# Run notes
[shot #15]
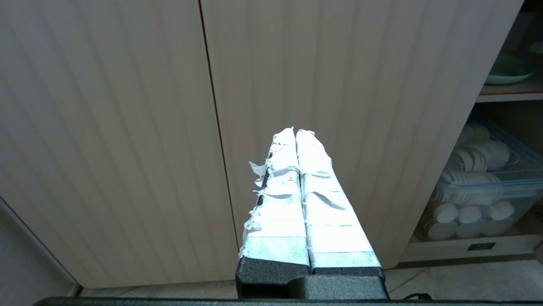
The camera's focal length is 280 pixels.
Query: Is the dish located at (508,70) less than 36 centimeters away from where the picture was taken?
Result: no
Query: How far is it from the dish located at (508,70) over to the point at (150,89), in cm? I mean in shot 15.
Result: 78.5 centimeters
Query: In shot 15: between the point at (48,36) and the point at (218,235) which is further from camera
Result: the point at (218,235)
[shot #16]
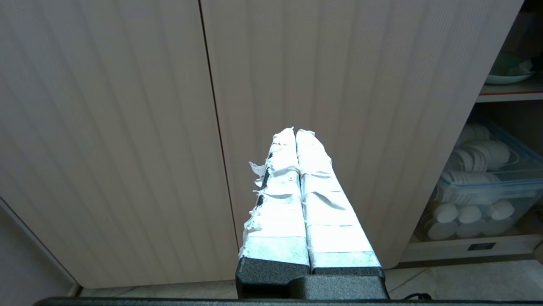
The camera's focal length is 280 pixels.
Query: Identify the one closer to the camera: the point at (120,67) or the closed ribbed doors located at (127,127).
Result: the point at (120,67)
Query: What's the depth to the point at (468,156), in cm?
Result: 73.7 centimeters
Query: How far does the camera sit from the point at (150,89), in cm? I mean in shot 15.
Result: 38.8 centimeters
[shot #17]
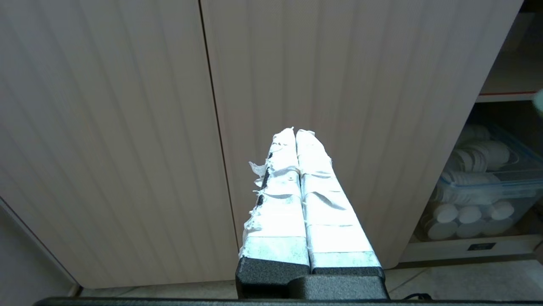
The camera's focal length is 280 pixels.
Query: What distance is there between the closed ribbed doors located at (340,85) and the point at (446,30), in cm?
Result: 15.5 centimeters
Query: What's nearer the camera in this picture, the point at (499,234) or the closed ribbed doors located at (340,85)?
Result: the closed ribbed doors located at (340,85)
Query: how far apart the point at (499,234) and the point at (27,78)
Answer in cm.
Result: 109.4 centimeters
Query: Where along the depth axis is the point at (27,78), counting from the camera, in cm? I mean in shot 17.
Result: 37.2 centimeters
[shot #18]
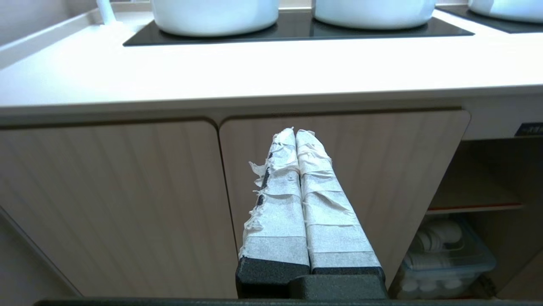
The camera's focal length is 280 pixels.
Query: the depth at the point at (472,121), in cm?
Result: 46.8 centimeters
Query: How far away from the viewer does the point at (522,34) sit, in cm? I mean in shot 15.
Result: 76.6 centimeters
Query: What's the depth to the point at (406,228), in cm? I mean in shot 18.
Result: 61.1 centimeters
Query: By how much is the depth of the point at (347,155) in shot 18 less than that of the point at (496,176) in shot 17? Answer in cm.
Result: 21.6 centimeters
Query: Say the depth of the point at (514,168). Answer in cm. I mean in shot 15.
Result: 75.9 centimeters
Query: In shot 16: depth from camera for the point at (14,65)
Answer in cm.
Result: 36.1 centimeters
